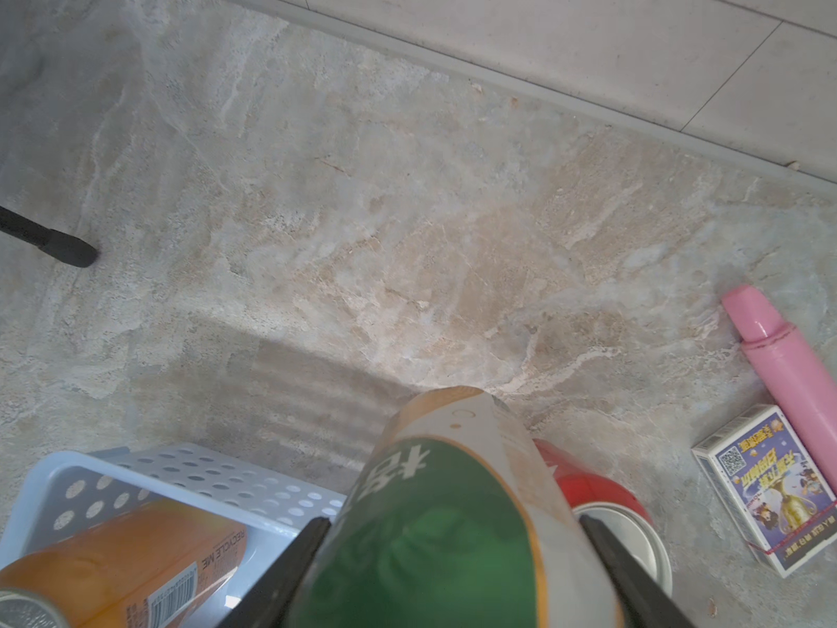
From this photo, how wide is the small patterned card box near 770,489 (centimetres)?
Around 6.5 cm across.

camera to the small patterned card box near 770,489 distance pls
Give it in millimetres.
The camera is 236 mm from the small patterned card box near 770,489.

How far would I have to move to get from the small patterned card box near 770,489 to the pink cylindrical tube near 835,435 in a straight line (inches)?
I get 2.1 in.

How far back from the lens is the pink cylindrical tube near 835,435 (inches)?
9.1 in from the camera.

